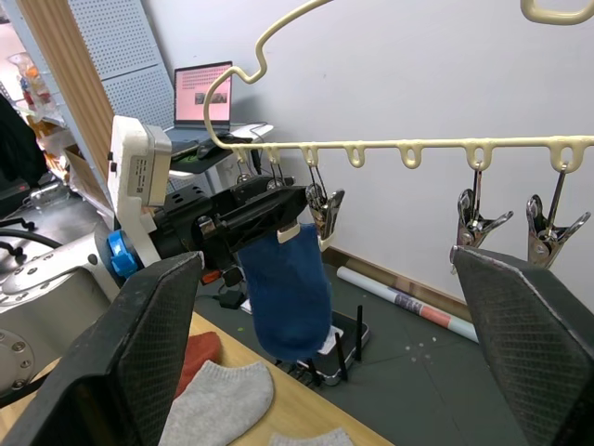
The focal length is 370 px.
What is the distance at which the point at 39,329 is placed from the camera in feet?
0.64

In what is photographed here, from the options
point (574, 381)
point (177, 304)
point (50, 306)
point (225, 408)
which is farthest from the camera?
point (225, 408)

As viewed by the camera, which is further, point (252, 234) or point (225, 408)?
point (225, 408)

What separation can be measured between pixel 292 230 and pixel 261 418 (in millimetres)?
243

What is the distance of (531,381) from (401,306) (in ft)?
4.42

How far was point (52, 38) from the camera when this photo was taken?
16.30 inches

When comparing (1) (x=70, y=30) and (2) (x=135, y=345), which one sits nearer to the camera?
(2) (x=135, y=345)

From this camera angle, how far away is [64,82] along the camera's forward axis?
0.43 metres

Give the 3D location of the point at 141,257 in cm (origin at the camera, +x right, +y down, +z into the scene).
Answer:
(-8.7, 2.1, 20.2)

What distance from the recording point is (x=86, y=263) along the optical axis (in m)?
0.20

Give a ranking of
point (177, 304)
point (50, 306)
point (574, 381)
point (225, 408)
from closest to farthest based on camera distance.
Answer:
point (574, 381), point (177, 304), point (50, 306), point (225, 408)

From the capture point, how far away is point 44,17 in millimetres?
401

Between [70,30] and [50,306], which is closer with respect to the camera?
[50,306]

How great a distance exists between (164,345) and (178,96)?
1540mm

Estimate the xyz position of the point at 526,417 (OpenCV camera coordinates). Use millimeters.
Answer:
(46, 40, 73)

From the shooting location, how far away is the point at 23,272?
207 mm

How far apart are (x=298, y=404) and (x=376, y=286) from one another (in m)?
1.08

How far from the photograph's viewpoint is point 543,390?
0.07 metres

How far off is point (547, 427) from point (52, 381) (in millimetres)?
88

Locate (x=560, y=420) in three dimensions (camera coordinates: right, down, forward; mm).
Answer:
(47, 36, 64)

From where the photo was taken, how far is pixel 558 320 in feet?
0.21

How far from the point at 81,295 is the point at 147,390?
16.3cm

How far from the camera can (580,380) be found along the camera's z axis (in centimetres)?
6.1
